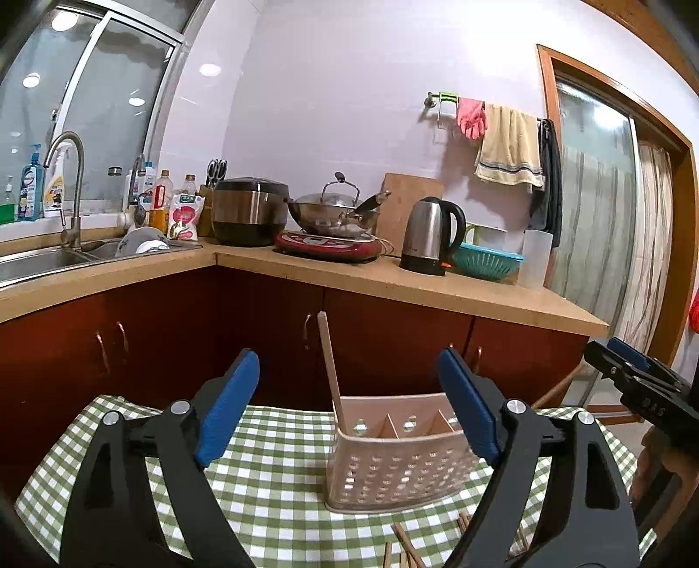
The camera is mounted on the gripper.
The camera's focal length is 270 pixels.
The camera is separated from the pink perforated utensil basket near [396, 463] by 21 cm.
The camera is separated from the kettle near [430, 236] by 76 cm.
The camera is separated from the teal colander near [487, 262] by 80 cm.
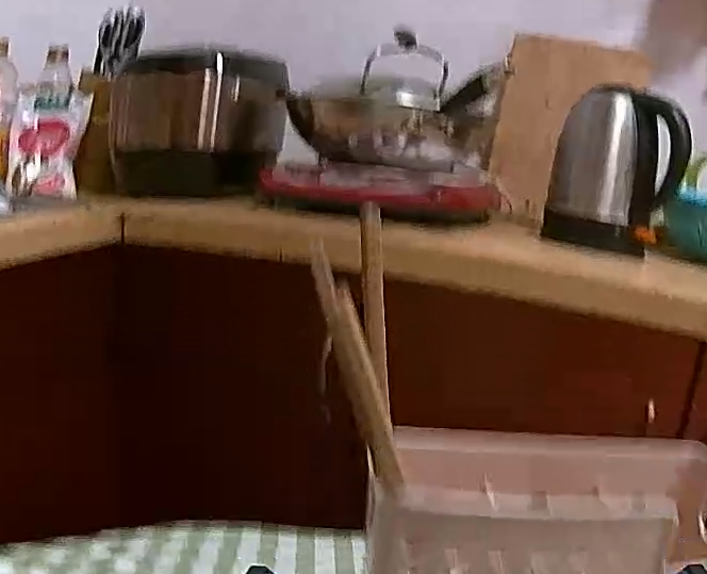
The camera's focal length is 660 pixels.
The camera is separated from the spot at pixel [342, 60] by 129 cm.
The camera is separated from the spot at pixel [232, 456] by 83 cm.
The camera is separated from the spot at pixel [22, 161] by 99 cm.
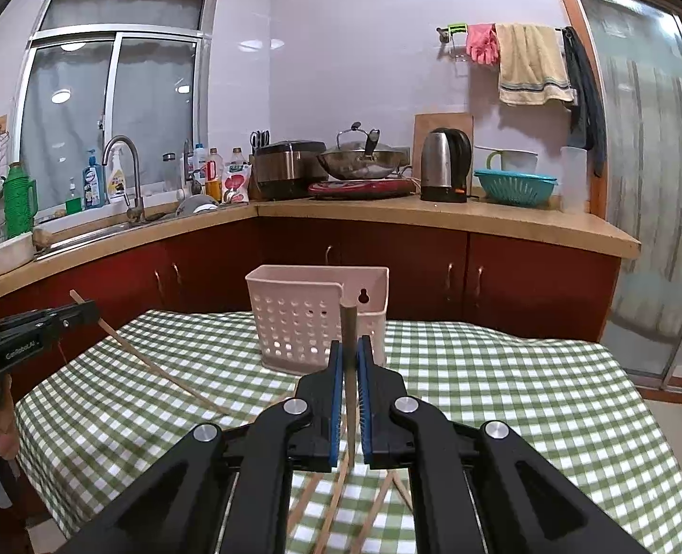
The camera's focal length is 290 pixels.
The camera is separated from the pink perforated utensil holder near [299, 322] by 37 cm.
The camera is separated from the spot at pixel [499, 377] by 36 cm.
The camera is separated from the spot at pixel [343, 245] by 82 cm.
